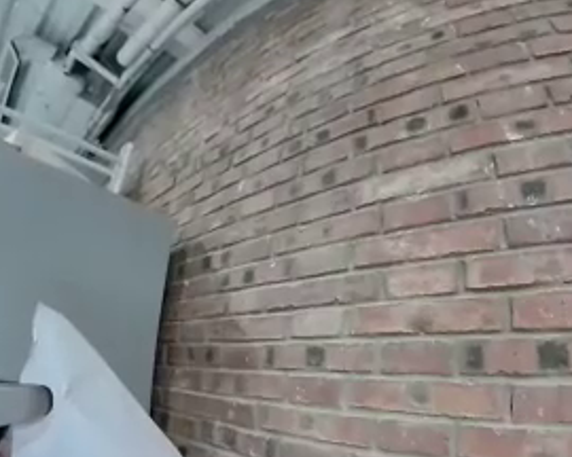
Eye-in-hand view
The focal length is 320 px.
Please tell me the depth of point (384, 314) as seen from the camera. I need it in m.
Point (384, 314) sits about 0.481 m away.
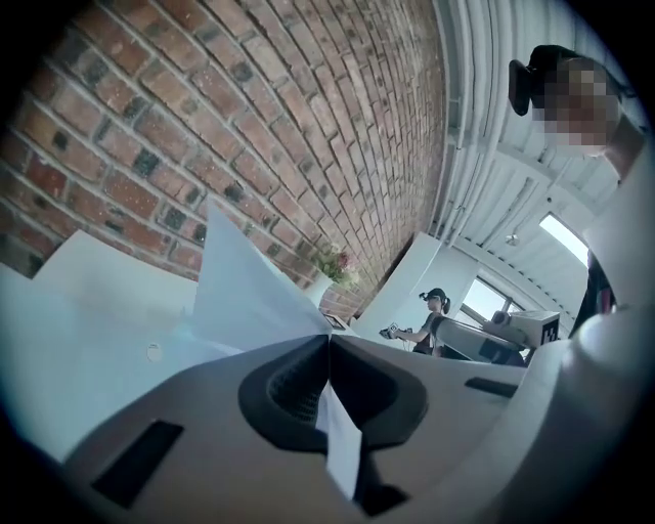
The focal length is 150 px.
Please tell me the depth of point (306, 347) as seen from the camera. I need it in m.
Point (306, 347) sits about 0.083 m away.
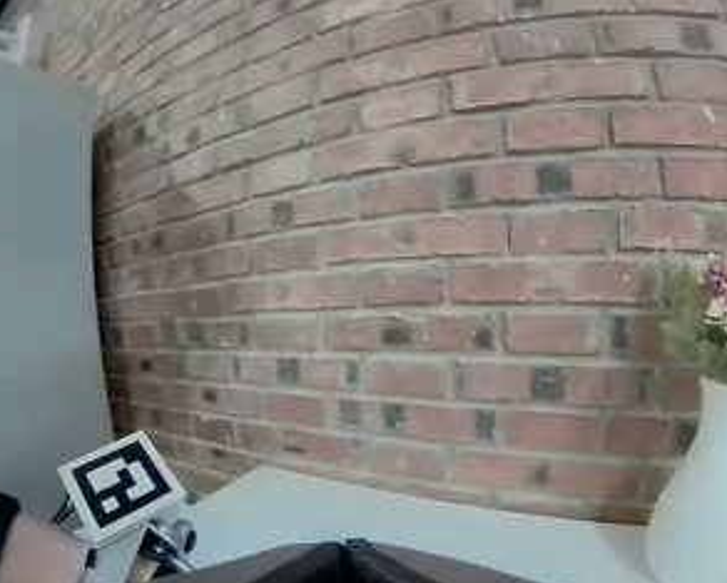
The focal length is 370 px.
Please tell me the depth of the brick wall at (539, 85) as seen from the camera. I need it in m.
The brick wall at (539, 85) sits about 0.424 m away.
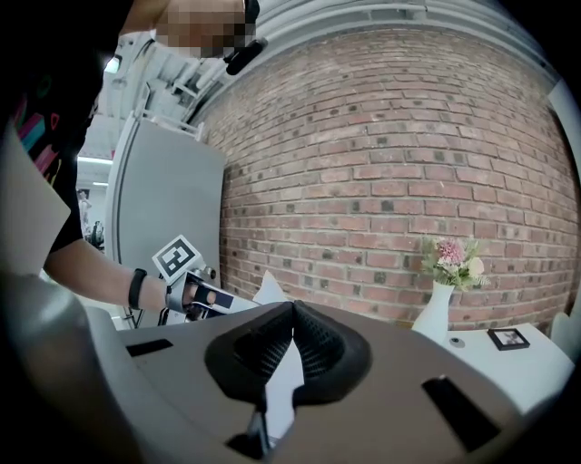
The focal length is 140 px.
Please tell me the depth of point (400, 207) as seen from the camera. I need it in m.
Point (400, 207) sits about 0.375 m away.
